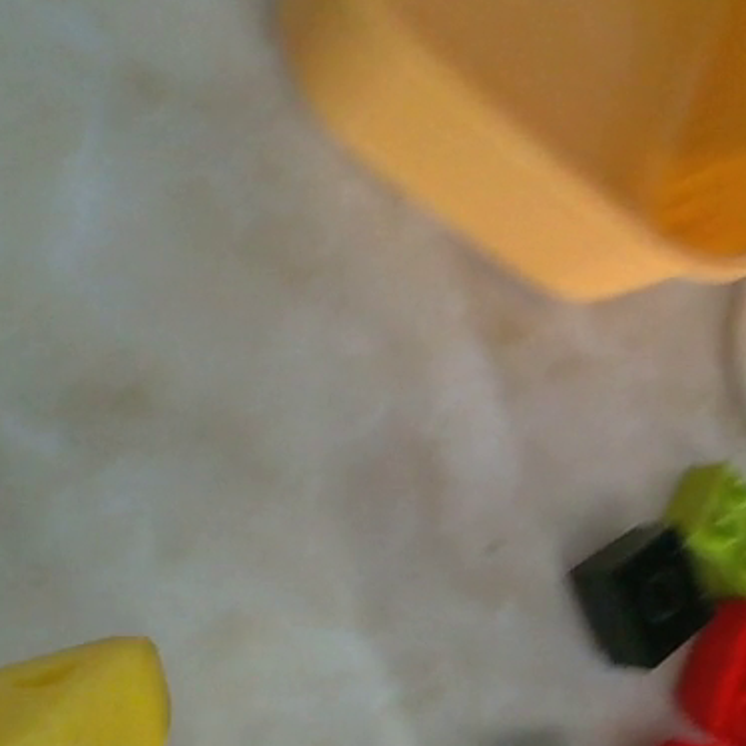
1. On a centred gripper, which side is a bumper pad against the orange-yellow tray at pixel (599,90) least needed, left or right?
Left
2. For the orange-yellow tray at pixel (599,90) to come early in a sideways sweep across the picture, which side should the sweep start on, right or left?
Right
